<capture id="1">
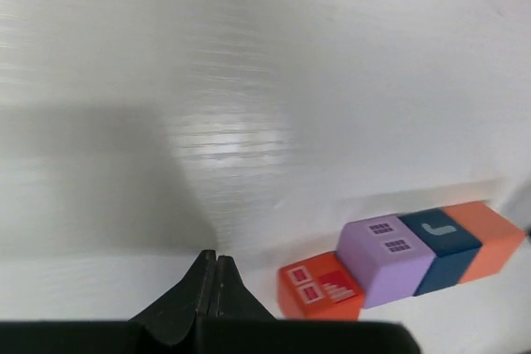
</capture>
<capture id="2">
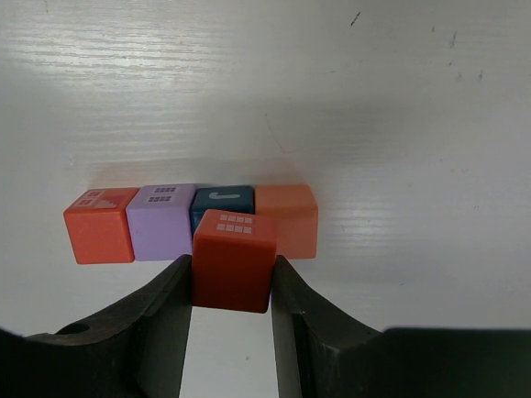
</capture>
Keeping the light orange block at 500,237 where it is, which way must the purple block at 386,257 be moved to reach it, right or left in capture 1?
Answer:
Right.
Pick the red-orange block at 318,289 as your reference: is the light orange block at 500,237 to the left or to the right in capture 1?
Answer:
Right.
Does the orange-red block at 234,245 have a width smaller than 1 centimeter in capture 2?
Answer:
No.
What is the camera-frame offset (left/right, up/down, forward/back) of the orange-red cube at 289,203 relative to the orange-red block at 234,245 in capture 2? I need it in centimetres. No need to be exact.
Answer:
2 centimeters right; 2 centimeters up; 4 centimeters forward.
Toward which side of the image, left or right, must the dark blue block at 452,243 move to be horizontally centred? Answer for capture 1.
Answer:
Left.
